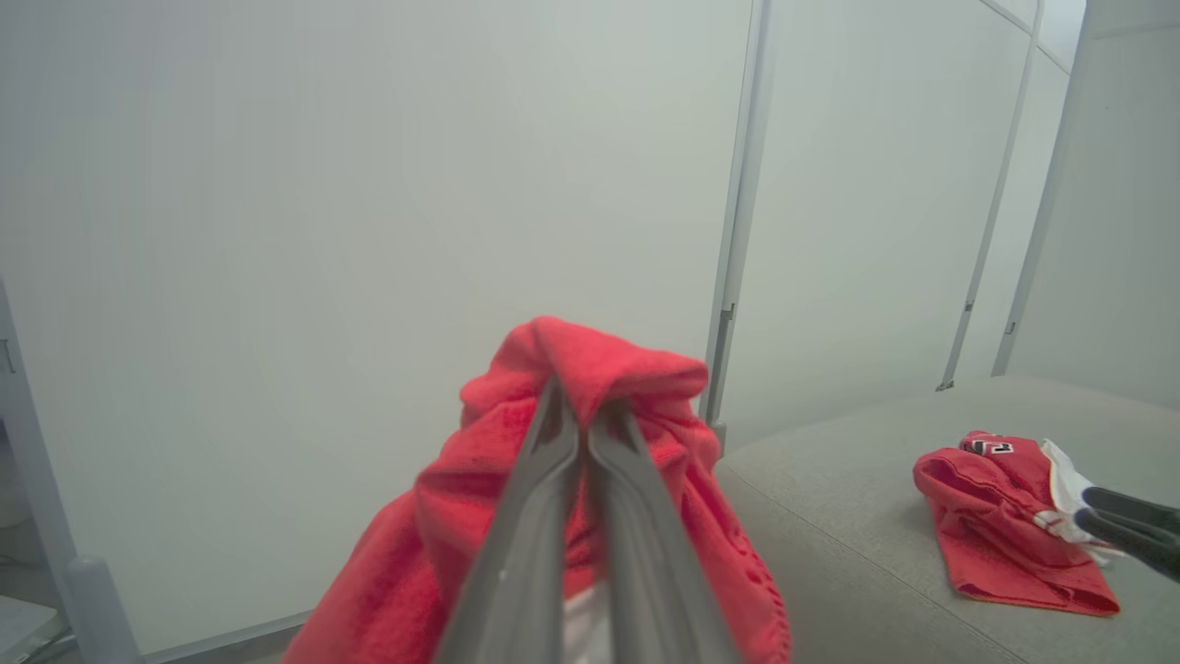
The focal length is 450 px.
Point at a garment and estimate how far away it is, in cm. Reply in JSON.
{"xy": [1014, 565], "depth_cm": 40.0}
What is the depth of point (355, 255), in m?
0.552
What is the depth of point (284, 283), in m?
0.521
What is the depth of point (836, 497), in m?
0.527
